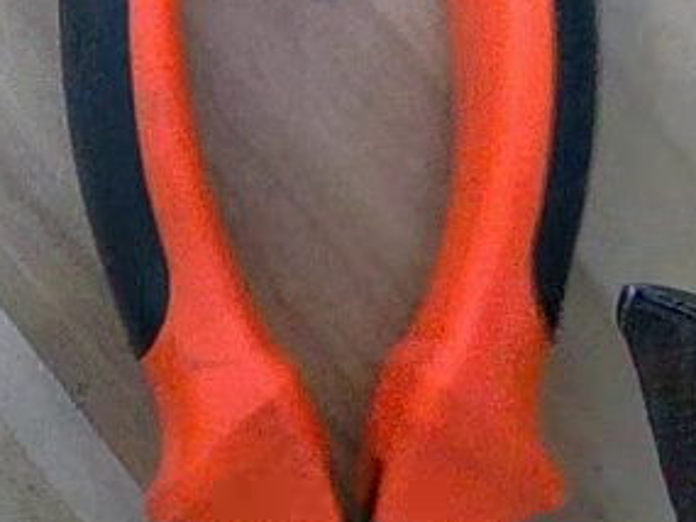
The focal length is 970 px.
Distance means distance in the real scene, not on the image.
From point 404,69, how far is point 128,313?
48 millimetres

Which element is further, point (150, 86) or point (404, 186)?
point (404, 186)

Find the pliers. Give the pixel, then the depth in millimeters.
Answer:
(492,186), 108 millimeters

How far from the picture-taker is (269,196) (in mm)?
122

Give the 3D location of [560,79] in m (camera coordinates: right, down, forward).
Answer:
(0.023, -0.020, 0.110)

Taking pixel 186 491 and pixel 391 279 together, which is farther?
pixel 391 279

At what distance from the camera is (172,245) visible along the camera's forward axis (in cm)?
10.2

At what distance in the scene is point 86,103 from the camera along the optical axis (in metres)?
0.10

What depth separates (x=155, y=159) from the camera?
10.2cm

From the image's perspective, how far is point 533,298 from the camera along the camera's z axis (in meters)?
0.11

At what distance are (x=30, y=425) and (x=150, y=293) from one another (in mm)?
31

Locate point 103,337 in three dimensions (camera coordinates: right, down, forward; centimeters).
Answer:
(-3.1, 1.0, 11.9)

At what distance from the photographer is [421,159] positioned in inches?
4.95

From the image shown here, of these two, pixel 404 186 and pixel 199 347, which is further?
pixel 404 186

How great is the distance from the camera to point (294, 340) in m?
0.12

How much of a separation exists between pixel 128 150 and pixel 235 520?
1.62 inches

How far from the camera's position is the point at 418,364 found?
10.8cm
